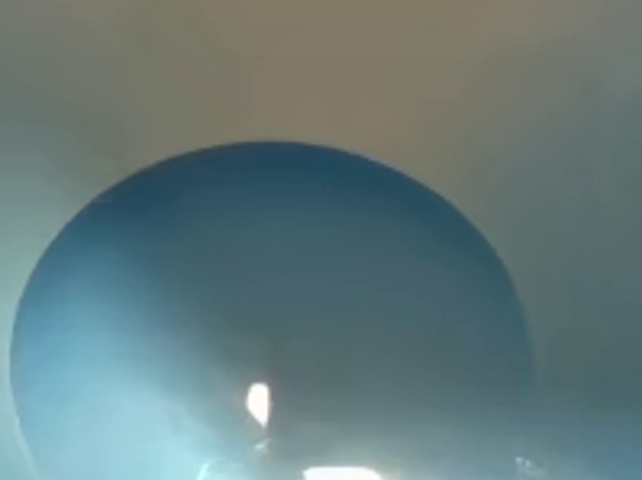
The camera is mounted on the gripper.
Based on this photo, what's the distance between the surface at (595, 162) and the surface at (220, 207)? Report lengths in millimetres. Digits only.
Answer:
27
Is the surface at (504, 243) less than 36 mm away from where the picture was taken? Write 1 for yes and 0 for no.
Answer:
0
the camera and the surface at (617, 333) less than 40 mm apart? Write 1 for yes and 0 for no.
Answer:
0
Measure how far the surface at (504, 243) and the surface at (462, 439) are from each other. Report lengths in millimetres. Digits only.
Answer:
17
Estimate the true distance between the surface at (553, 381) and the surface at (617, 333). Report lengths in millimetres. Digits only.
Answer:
6
